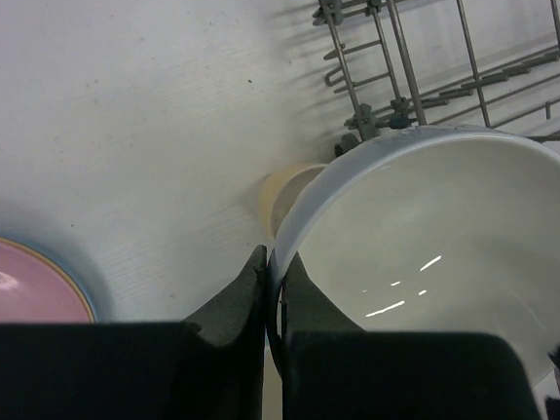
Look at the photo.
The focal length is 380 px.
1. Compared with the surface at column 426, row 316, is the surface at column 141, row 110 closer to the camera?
No.
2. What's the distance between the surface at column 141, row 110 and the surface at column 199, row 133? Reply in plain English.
In the real scene, the surface at column 141, row 110 and the surface at column 199, row 133 are separated by 5.2cm, point to point.
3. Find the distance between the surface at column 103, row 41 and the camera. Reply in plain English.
The surface at column 103, row 41 lies at roughly 31.5cm from the camera.
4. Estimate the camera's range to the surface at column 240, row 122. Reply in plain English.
The distance between the camera and the surface at column 240, row 122 comes out to 35.1cm.
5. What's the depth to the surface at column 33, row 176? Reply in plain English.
From where the picture was taken, the surface at column 33, row 176 is about 32.0cm away.
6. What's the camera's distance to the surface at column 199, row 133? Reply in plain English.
The estimated depth of the surface at column 199, row 133 from the camera is 34.5cm.
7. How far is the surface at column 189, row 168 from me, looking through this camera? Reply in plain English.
The surface at column 189, row 168 appears at a camera distance of 34.8cm.
